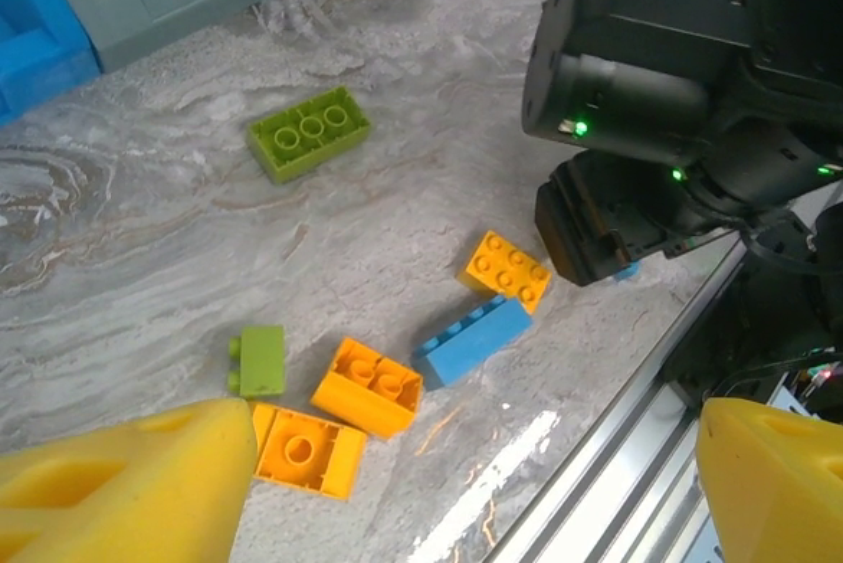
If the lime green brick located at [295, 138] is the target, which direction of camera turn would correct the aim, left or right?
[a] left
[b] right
[a]
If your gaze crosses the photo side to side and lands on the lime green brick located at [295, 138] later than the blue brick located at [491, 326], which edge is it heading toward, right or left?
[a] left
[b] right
[a]
